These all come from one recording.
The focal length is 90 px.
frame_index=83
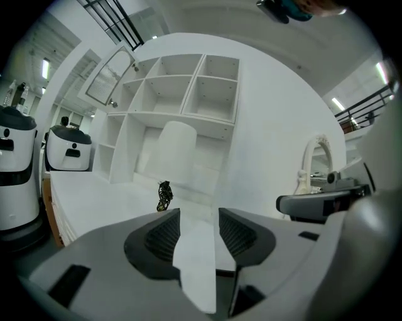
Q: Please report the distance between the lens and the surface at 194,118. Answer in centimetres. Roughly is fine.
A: 46cm
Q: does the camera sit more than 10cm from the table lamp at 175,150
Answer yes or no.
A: Yes
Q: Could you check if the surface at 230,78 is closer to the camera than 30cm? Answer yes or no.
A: No
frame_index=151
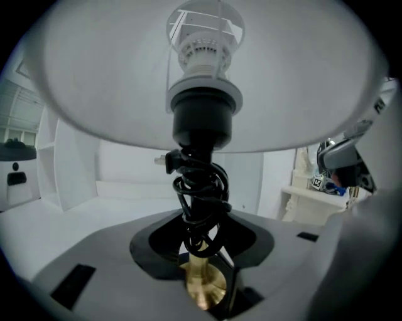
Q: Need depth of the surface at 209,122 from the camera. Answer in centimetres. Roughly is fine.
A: 7cm
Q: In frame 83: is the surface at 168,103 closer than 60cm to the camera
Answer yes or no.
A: No
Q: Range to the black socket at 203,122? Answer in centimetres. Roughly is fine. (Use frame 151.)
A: 7cm
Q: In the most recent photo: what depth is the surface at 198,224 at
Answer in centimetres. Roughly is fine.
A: 9cm
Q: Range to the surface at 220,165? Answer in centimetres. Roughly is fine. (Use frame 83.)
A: 68cm
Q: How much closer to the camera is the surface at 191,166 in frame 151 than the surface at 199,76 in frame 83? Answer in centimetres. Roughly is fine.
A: 40cm
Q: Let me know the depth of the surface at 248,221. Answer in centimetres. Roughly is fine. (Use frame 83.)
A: 7cm
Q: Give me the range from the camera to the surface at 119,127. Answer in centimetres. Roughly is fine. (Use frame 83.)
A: 70cm
